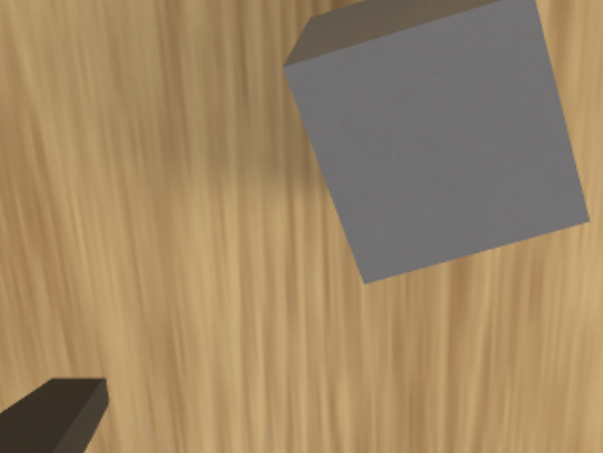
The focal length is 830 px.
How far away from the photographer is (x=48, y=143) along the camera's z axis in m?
0.24

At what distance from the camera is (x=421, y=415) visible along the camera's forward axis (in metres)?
0.27

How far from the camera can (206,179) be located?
24.4 centimetres

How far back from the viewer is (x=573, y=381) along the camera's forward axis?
10.20 inches

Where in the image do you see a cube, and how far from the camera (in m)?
(438,120), 0.173 m

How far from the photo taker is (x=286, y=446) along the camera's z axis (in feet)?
0.92

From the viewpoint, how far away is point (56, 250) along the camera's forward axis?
0.26m

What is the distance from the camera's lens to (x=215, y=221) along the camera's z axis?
249 mm

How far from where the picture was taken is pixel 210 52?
0.23 m

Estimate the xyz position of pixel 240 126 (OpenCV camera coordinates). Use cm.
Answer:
(-1.7, -2.8, 23.5)
